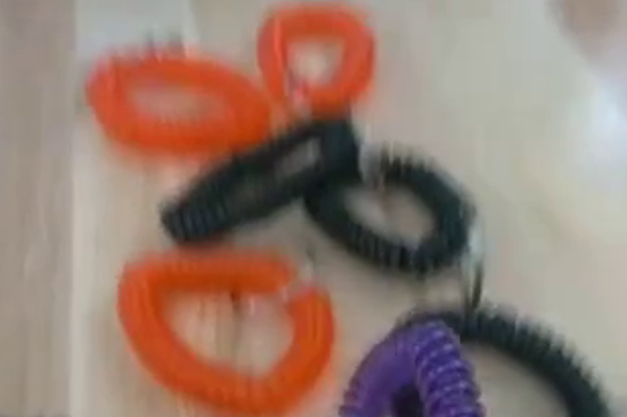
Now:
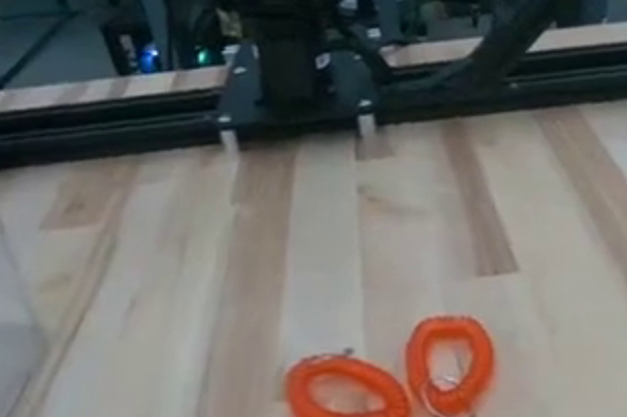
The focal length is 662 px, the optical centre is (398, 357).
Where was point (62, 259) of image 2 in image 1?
out of view
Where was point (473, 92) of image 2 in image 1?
out of view
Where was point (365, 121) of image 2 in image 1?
out of view
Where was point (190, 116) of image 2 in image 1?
out of view
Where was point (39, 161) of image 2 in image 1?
out of view
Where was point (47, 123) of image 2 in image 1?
out of view
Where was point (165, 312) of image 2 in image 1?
out of view
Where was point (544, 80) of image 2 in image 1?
out of view
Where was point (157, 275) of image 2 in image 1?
out of view
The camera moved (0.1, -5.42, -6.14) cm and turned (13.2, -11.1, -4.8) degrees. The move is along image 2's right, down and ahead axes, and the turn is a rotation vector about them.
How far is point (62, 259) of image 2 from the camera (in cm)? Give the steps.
Match in image 1: out of view, so can't triangulate
Depth ≈ 42.5 cm
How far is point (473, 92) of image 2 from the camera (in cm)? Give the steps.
Match in image 1: out of view, so can't triangulate
Depth ≈ 53.3 cm
